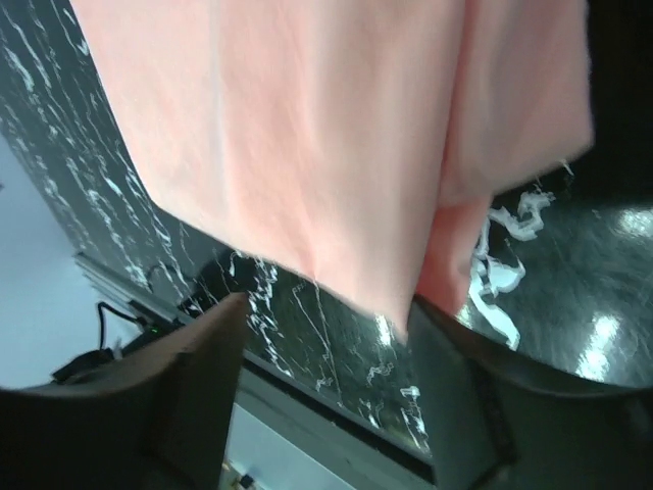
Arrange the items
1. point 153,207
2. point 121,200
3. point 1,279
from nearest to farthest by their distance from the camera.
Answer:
point 153,207, point 121,200, point 1,279

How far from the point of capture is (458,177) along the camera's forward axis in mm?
121

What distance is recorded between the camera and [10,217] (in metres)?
0.637

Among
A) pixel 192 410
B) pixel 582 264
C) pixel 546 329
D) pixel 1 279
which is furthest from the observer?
pixel 1 279

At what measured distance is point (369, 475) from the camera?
40.5cm

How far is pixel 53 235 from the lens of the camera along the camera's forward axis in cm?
71.3

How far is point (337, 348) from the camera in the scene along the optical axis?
30.7cm

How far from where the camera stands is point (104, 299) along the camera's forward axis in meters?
0.764

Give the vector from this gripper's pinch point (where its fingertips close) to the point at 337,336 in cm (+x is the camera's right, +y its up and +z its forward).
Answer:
(0.7, -4.5, 14.7)

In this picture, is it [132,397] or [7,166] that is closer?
[132,397]

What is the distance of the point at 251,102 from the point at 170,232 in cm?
27.0

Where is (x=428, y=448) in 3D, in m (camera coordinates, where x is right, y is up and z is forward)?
(0.075, -0.154, 0.306)

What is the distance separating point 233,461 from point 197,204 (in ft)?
2.746

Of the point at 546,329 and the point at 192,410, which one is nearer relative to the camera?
the point at 192,410

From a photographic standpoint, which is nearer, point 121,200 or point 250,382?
point 121,200

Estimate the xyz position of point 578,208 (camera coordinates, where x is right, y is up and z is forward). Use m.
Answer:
(0.088, 0.014, 0.140)

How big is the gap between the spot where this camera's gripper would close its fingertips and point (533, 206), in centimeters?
8.6

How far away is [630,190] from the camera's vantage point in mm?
127

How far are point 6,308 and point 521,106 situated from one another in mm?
861

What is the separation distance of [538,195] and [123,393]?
5.69 inches

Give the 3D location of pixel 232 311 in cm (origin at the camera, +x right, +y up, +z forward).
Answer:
(-3.1, -2.0, 12.7)

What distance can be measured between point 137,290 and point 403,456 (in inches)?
17.31

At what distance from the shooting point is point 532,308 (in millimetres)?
176

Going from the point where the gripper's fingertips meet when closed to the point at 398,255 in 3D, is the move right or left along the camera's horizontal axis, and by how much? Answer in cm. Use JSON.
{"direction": "right", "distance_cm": 2.6}

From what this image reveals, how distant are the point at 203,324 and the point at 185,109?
12.3 centimetres

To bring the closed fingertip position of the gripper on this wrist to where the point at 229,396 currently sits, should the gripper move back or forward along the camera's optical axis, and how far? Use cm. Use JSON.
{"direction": "back", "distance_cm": 2.6}

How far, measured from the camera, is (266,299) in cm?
33.5
